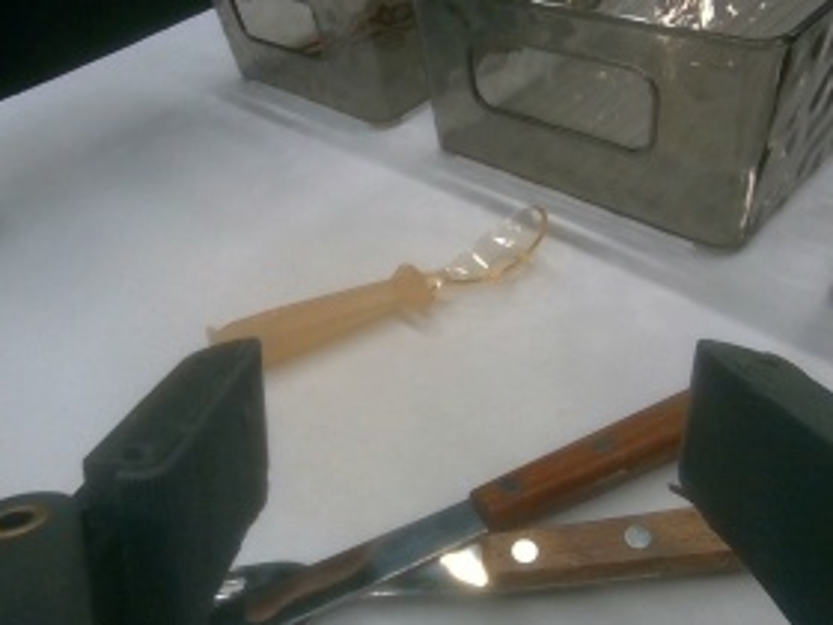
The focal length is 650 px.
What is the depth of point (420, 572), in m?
0.158
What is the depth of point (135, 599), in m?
0.067
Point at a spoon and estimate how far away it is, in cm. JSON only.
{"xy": [296, 325], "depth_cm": 23.1}
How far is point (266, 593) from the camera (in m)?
0.157
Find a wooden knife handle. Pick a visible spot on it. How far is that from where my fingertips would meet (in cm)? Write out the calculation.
Where the fingertips would meet: at (466, 371), depth ≈ 11.2 cm
Wooden knife handle: at (629, 447), depth ≈ 16.8 cm
Forward = object depth − fingertip depth = 16.8 − 11.2 = 5.6 cm
Right of the fingertips ≈ 4.7 cm
Down from the fingertips ≈ 2.3 cm
Straight-line distance = √(forward² + right² + down²) = √(5.6² + 4.7² + 2.3²) = 7.7 cm
